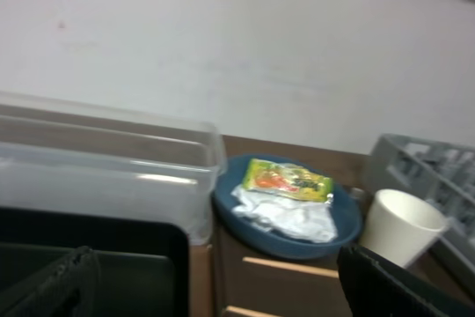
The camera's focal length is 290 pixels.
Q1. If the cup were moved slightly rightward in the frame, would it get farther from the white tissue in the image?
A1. Yes

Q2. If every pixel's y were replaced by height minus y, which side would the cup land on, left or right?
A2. Right

